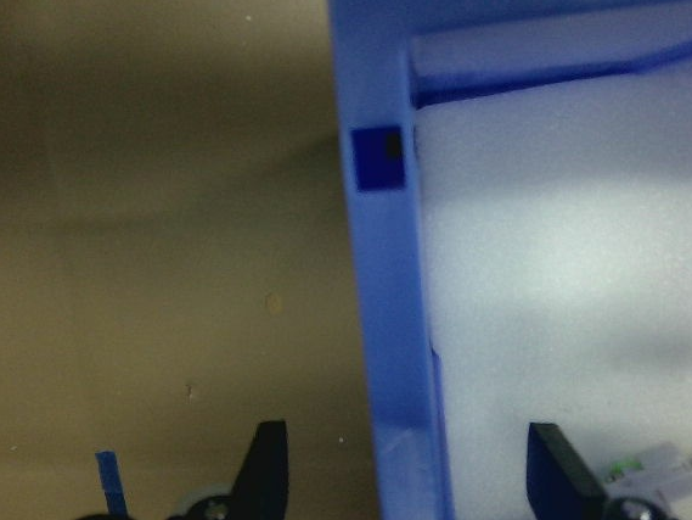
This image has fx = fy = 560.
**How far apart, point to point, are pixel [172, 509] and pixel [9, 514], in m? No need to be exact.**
About 0.09 meters.

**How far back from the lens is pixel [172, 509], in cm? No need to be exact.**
About 27 centimeters.

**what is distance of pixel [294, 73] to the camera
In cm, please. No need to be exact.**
22 centimeters or so.

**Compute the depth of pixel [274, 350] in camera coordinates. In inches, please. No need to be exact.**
Estimated at 10 inches.

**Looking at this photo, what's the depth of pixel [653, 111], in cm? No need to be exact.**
I'd estimate 20 centimeters.

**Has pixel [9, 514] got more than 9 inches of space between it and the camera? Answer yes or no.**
Yes.

